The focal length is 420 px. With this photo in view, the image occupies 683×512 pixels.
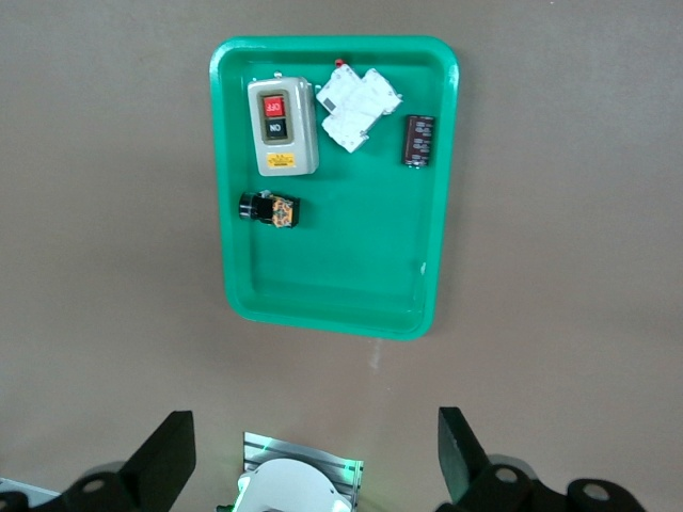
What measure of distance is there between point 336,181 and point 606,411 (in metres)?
0.438

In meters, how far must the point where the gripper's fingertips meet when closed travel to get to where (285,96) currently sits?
0.342

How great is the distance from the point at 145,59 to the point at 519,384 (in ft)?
1.987

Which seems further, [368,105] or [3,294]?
[3,294]

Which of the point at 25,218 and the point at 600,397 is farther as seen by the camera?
the point at 25,218

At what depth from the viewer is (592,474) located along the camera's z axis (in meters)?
0.546

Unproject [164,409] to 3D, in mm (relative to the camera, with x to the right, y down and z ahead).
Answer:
(-295, 244, 674)

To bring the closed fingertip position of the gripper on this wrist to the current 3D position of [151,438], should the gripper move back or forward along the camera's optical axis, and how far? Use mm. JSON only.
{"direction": "back", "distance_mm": 38}

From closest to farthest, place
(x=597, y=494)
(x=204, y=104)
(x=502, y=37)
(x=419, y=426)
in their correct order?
(x=597, y=494) → (x=502, y=37) → (x=204, y=104) → (x=419, y=426)

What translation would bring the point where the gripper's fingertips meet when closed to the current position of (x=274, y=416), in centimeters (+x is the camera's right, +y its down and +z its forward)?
(-9.6, 17.6, 46.4)

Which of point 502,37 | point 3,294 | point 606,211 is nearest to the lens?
point 502,37

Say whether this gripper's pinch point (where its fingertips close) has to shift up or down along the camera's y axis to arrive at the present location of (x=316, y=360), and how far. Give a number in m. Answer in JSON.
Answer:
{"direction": "down", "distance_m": 0.076}

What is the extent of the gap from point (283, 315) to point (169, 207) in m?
0.207

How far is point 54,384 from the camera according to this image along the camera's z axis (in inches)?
27.93

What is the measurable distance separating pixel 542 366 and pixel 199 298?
46.3 cm

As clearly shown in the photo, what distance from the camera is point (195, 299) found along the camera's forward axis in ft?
1.918

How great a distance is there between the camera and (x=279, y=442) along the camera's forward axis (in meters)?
0.645

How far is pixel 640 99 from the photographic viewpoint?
395mm

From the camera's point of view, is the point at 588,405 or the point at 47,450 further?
the point at 47,450

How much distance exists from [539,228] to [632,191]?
0.095m

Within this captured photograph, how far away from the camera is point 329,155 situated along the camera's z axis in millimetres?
474

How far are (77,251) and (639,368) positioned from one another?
2.502ft

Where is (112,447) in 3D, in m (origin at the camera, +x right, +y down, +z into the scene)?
(-0.417, 0.335, 0.735)

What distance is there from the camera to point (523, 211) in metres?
0.452

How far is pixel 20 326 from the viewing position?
0.679m

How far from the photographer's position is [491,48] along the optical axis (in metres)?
0.406

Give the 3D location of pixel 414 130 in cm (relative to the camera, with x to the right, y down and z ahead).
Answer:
(7.1, -13.3, 42.3)
